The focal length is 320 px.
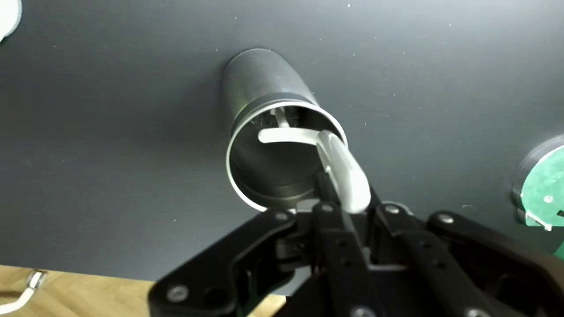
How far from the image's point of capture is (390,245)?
112 millimetres

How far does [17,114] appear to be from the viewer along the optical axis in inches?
15.57

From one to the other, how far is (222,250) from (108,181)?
41.7cm

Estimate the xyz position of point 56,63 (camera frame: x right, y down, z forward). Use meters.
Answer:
(-0.265, -0.113, 0.378)

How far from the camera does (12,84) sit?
1.248ft

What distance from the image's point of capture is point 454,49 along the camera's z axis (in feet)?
1.467

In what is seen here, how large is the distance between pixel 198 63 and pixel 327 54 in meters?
0.165

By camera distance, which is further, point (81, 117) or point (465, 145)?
point (465, 145)

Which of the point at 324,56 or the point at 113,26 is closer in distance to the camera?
the point at 113,26

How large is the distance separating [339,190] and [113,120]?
1.210 feet

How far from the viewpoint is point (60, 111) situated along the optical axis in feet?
1.316

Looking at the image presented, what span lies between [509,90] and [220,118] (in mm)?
432

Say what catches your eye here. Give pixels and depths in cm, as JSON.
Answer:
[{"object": "white utensil", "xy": [337, 156], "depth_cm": 16.5}]

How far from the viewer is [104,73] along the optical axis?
0.390 metres

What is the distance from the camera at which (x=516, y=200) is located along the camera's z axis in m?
0.584

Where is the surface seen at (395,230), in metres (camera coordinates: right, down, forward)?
(0.038, 0.024, 0.111)

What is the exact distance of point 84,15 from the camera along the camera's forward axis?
361 millimetres

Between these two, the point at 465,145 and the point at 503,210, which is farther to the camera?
the point at 503,210
